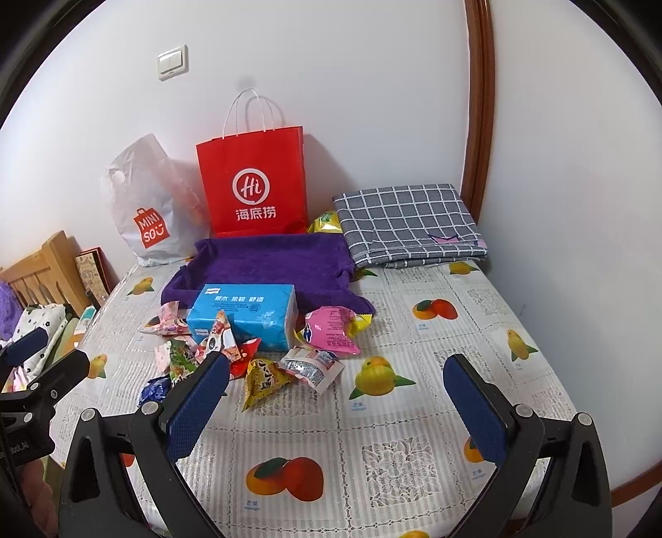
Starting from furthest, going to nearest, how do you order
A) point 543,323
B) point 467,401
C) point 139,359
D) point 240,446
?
point 543,323, point 139,359, point 240,446, point 467,401

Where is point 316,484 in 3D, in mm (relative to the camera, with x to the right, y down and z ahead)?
(-21, 209, 201)

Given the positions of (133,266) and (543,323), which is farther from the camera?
(133,266)

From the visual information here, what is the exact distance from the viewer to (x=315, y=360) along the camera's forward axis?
1.002 ft

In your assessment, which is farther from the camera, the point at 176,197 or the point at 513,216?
the point at 513,216

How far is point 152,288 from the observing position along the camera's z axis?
1.529 ft

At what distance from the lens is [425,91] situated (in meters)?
0.487

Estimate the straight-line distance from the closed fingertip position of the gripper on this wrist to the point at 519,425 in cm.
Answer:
9.4

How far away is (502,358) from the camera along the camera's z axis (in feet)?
1.020

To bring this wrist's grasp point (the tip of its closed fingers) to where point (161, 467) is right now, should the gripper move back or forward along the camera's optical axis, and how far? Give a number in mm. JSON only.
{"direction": "back", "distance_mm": 90}

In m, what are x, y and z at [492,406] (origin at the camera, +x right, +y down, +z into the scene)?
(0.052, 0.041, 0.066)

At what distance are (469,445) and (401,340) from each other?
0.597 ft

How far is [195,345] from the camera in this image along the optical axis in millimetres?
343

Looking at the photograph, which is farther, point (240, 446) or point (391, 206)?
point (391, 206)

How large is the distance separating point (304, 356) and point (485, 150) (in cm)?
66.9

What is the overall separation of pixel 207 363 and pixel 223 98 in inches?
25.12

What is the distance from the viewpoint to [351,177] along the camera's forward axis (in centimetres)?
62.2

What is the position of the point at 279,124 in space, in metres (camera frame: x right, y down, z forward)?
(-0.139, -0.380, 0.520)

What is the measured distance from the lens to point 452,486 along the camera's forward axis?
7.28 inches

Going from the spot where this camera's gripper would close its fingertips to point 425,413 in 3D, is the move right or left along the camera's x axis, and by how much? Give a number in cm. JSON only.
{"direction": "right", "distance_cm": 10.5}

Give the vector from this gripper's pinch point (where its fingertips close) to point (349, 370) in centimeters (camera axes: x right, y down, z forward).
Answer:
(1.6, 8.0, 19.3)

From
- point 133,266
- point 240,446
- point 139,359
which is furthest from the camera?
point 133,266

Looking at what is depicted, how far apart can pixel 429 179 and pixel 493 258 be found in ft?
0.933

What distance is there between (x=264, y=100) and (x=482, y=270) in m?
0.749

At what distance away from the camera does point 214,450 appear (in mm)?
222

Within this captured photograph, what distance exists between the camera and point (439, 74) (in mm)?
453

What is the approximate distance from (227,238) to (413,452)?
55.8cm
